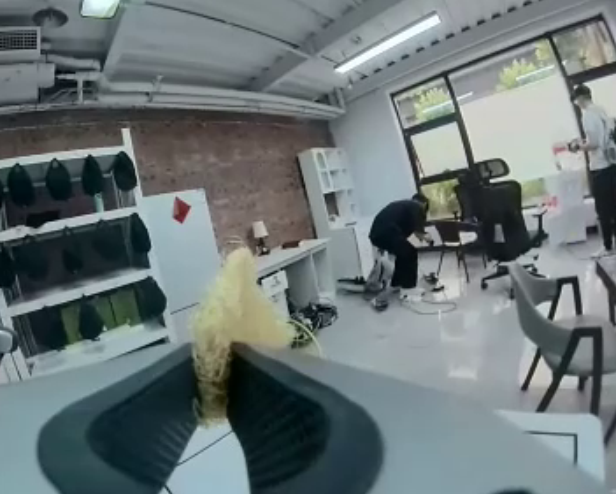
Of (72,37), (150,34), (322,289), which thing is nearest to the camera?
(72,37)

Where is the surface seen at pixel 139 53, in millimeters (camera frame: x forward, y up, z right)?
(1603, 1710, -1357)

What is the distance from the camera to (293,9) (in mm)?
1860

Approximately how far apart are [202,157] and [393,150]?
10.129 feet

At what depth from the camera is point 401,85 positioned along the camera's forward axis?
3.926 meters

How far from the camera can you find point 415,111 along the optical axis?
13.292ft

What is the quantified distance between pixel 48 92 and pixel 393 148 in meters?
4.583

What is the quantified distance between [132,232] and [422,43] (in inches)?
170.33

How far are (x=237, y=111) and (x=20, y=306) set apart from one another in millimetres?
3004

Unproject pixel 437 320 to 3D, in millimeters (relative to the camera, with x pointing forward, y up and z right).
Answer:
(2361, -639, 1144)

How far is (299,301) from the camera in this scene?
305.1cm

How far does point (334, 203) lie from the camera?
425.2 centimetres

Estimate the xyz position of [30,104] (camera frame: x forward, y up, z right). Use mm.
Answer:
(1079, 1081, -2033)

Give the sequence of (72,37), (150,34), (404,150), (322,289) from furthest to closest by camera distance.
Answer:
(404,150) > (322,289) > (150,34) > (72,37)

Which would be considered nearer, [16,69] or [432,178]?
[16,69]

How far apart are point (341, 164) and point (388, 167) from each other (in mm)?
802

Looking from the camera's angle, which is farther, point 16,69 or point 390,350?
point 390,350

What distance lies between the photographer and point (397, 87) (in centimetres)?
395.8

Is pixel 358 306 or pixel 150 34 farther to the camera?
pixel 358 306

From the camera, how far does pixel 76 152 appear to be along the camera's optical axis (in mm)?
1078

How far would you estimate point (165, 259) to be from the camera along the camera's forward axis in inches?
64.35

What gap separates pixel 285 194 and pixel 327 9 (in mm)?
2204

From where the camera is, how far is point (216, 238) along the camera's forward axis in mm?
2659
